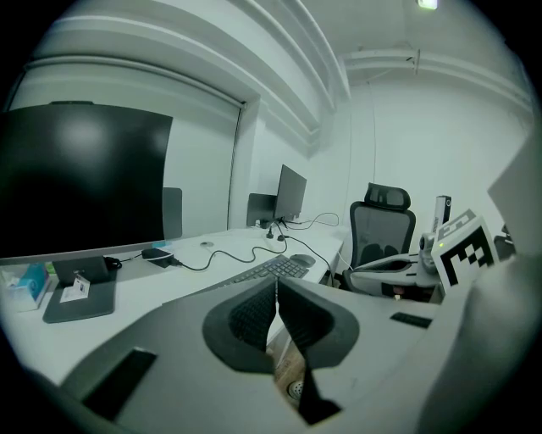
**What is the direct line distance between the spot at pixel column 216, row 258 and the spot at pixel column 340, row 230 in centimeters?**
111.8 centimeters

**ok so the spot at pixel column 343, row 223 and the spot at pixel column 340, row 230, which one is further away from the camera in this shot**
The spot at pixel column 343, row 223

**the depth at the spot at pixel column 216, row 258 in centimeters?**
45.0 centimeters

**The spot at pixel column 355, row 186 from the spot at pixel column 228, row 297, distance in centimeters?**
168.1 centimeters

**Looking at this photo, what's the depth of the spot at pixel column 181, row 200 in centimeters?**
51.3 centimeters

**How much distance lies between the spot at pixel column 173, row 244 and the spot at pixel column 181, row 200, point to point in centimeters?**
20.5 centimeters

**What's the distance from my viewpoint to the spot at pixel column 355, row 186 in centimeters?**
136.3 centimeters

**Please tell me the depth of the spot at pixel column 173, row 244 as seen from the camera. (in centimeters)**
48.4 centimeters

